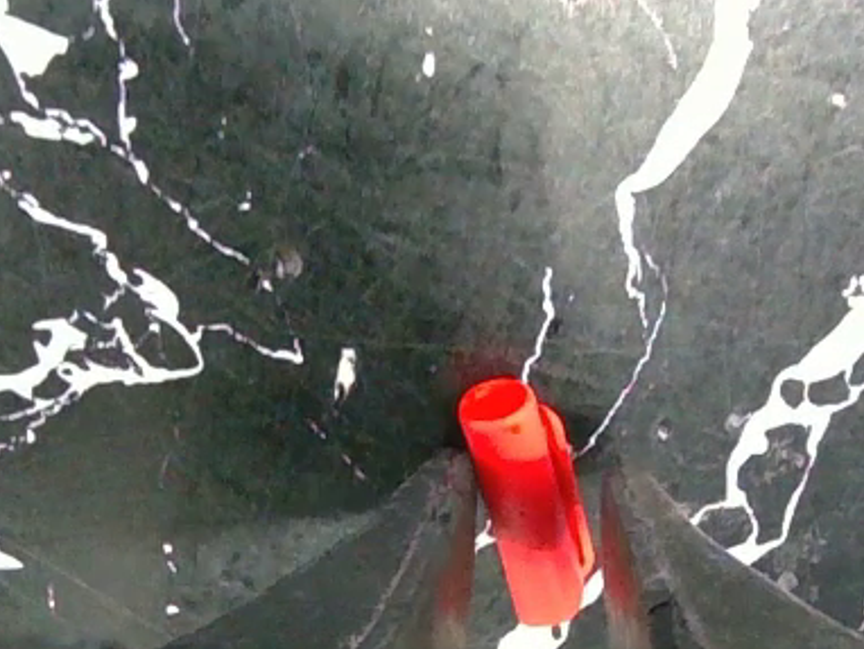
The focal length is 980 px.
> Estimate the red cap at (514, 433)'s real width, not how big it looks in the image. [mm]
13 mm
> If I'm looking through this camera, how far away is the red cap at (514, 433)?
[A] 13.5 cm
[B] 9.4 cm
A
